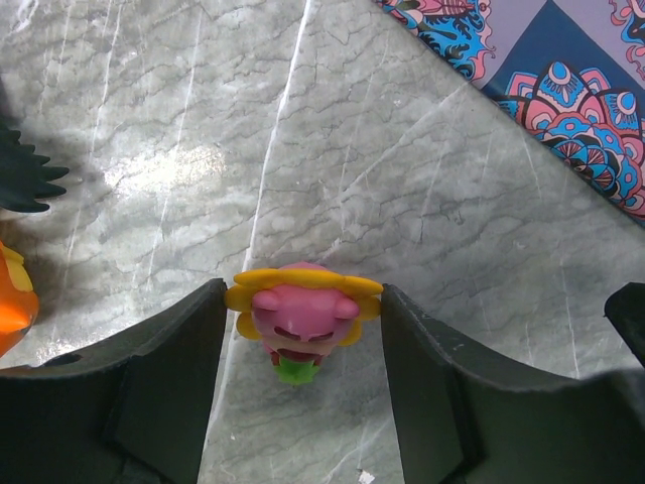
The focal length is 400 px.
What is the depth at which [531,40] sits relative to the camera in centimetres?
17.3

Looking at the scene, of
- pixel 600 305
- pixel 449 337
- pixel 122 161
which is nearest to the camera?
pixel 449 337

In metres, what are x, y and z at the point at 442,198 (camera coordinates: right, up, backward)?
(0.056, 0.021, -0.182)

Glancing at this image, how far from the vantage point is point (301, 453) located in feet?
0.629

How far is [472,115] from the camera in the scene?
0.587 feet

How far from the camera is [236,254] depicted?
0.585ft

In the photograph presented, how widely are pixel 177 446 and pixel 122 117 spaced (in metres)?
0.138

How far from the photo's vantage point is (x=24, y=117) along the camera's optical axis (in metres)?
0.165

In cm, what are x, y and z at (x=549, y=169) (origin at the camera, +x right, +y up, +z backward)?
(10.8, 3.5, -18.5)

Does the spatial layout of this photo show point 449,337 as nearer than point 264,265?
Yes

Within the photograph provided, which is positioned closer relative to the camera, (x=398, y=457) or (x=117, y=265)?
(x=398, y=457)

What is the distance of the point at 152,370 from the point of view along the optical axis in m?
0.072

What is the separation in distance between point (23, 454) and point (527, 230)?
197 millimetres

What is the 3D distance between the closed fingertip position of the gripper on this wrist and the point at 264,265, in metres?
0.037

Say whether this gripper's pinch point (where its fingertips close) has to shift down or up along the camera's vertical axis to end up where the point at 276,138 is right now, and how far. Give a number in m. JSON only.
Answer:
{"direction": "up", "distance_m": 0.064}

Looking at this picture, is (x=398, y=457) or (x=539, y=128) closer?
(x=398, y=457)

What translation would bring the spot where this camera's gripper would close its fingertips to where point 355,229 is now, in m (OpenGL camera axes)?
(0.021, 0.025, -0.032)

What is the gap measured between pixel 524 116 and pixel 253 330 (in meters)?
0.147

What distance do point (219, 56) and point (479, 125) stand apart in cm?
12.0

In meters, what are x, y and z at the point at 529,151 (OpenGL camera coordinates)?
(0.097, 0.043, -0.183)

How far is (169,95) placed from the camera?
0.168 meters

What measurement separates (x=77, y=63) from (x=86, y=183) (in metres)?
0.050

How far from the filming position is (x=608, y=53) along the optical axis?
0.178 metres

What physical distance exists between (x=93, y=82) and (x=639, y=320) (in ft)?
0.705

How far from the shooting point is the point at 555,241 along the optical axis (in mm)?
189

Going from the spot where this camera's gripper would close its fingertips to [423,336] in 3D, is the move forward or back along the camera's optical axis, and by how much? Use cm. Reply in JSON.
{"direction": "back", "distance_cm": 5.6}

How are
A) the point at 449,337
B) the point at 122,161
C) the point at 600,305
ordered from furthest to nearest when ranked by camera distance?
the point at 600,305, the point at 122,161, the point at 449,337
